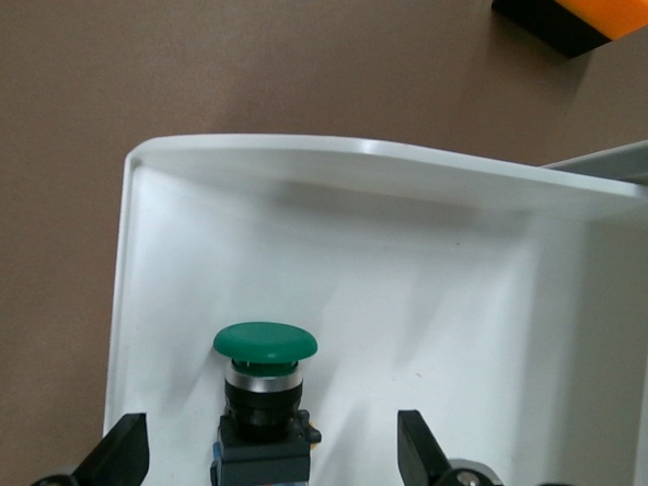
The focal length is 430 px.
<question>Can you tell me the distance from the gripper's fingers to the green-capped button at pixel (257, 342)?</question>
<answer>3.1 centimeters</answer>
